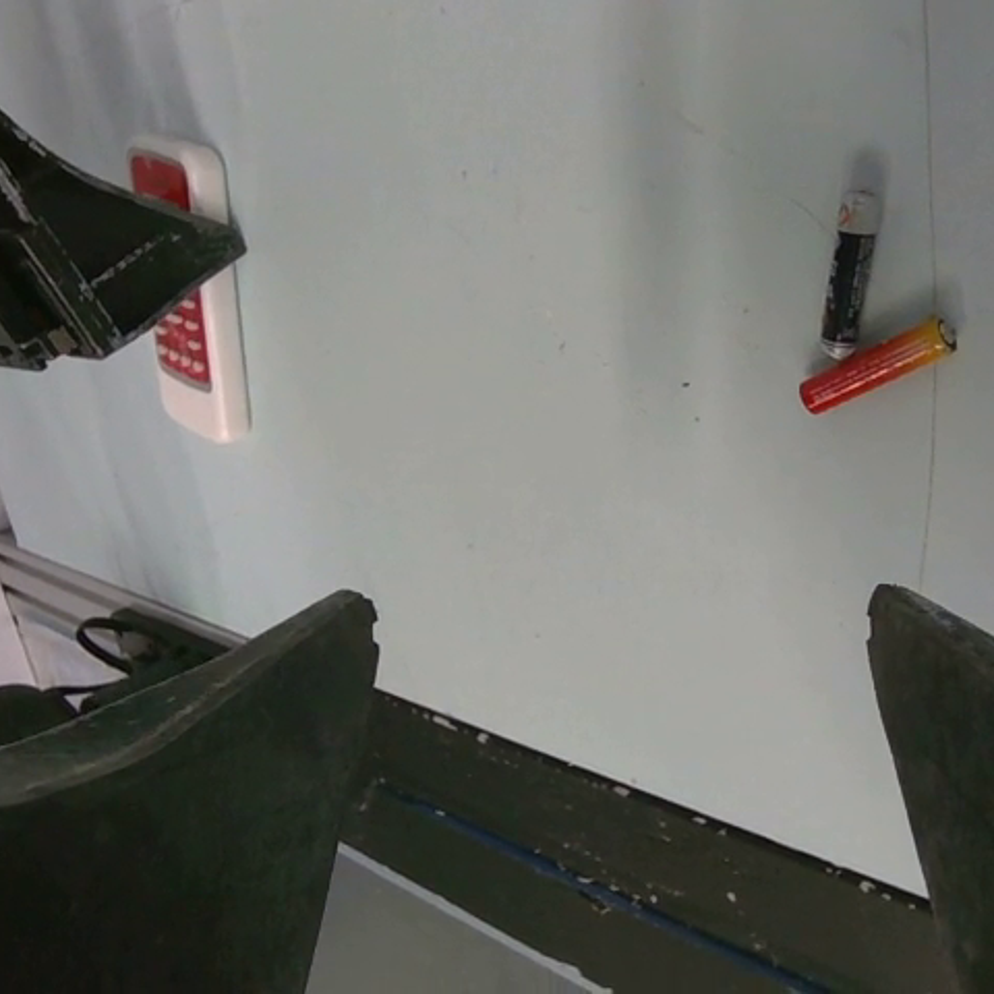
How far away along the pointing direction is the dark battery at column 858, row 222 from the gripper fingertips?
approx. 11.7 centimeters

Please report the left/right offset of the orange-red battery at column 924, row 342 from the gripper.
right by 7.6 centimeters

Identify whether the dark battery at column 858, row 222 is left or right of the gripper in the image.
right

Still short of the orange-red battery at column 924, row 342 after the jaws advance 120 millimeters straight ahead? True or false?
false

